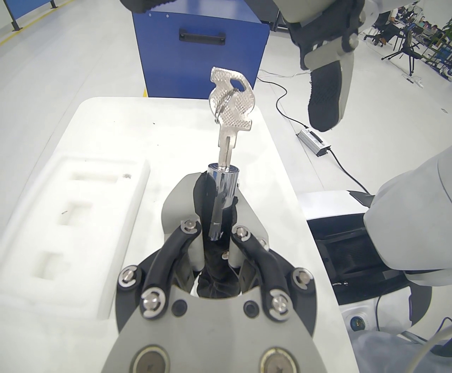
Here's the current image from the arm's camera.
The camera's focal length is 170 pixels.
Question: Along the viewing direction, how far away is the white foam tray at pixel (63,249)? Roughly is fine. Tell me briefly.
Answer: The white foam tray at pixel (63,249) appears at a camera distance of 268 millimetres.

